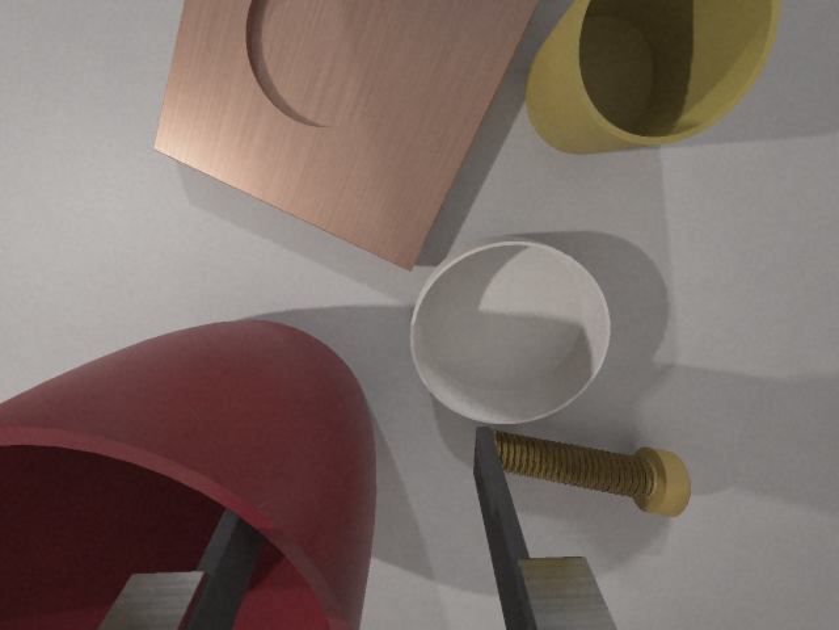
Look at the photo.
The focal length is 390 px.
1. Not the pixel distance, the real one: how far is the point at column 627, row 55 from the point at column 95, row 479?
Approximately 28.4 centimeters.
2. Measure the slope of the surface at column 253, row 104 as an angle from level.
Approximately 0°.
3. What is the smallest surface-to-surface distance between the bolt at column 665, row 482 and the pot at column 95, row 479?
Approximately 5.4 centimeters.
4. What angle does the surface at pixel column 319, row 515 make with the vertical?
Approximately 0°.
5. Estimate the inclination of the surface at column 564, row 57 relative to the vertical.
Approximately 0°.
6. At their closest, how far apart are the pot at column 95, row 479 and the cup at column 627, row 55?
Approximately 12.2 centimeters.
